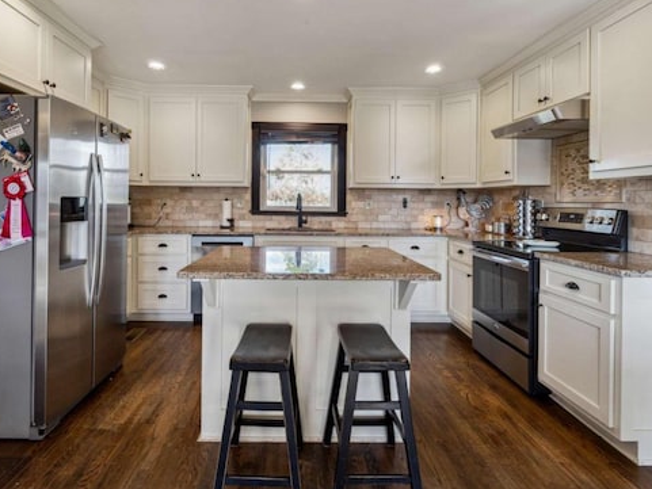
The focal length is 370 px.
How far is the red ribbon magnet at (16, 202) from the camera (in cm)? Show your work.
Opposite edges: (16, 171), (16, 241)
True span ≈ 34.9 cm
Span in the image = 241 - 171 = 70 px
Depth = focal length × true span / span in the image = 370 × 34.9 / 70 = 184.5 cm
